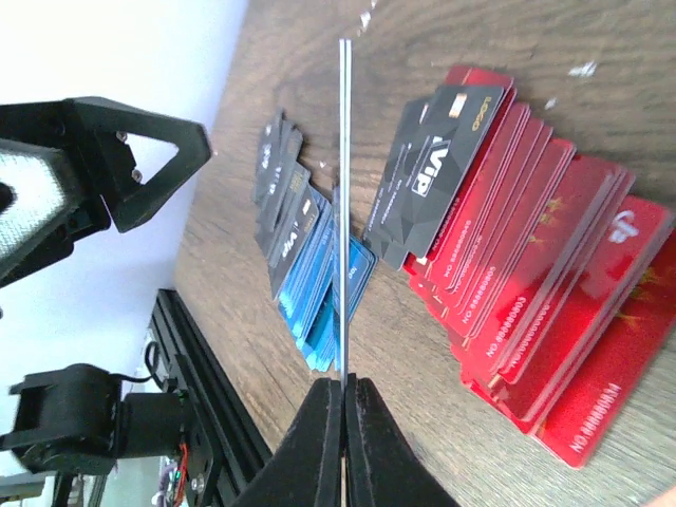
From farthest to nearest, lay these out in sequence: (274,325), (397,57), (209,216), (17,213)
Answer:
(209,216) → (274,325) → (397,57) → (17,213)

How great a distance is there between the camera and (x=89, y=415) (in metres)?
0.357

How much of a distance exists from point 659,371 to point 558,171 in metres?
0.075

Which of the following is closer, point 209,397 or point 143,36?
point 209,397

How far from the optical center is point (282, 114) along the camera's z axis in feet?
1.338

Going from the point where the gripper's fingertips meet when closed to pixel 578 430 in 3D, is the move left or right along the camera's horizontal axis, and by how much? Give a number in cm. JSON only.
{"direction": "right", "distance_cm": 8.1}

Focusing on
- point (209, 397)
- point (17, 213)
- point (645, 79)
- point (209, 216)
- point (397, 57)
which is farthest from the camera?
point (209, 216)

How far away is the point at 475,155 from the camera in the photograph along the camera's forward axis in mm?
192

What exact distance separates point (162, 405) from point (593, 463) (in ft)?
1.290

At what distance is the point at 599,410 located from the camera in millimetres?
135

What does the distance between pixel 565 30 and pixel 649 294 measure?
11.8 centimetres

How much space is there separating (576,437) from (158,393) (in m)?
0.405

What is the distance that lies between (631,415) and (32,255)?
0.232 m

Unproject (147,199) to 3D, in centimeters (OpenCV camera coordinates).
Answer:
(-8.9, -2.6, 19.4)

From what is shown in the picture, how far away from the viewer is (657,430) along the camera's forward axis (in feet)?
0.409

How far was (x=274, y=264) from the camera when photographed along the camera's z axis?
13.62 inches

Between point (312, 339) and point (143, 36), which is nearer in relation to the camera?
point (312, 339)

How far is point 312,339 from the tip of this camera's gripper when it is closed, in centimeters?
18.6

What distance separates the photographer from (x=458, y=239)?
0.612 ft

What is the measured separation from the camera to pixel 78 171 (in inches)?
7.85

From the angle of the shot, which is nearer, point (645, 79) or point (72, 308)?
point (645, 79)

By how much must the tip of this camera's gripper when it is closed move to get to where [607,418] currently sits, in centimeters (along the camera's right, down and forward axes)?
(8.7, 2.0, 3.8)

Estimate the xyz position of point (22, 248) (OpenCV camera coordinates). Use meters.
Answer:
(-0.097, -0.001, 0.126)

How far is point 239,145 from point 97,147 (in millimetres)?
315

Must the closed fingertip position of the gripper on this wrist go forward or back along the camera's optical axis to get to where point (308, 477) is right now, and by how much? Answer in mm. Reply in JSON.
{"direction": "back", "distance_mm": 40}

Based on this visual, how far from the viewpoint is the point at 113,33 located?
1.875 ft

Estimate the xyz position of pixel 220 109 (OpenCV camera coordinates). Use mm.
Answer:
(-168, -209, 596)
